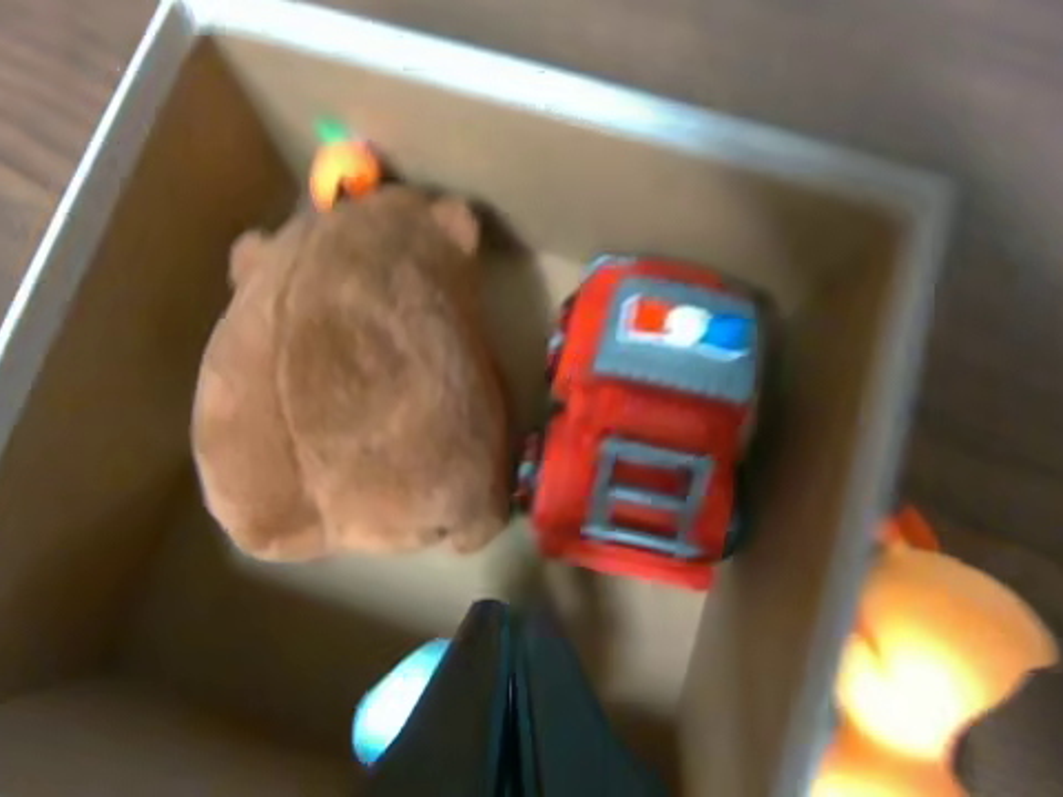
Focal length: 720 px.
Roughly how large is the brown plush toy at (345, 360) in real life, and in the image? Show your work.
True span ≈ 8.8 cm
Edge pixels: (337, 205), (356, 550)
Span in pixels = sqrt((356 - 337)^2 + (550 - 205)^2) = 346 px
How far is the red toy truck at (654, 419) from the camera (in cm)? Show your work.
True span ≈ 5.4 cm
Edge pixels: (552, 401), (746, 435)
Span in pixels = sqrt((746 - 552)^2 + (435 - 401)^2) = 197 px
Depth = focal length * true span / span in pixels = 720 * 5.4 / 197 = 19.7 cm
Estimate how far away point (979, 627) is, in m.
0.190
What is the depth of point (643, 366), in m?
0.182
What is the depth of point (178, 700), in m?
0.230
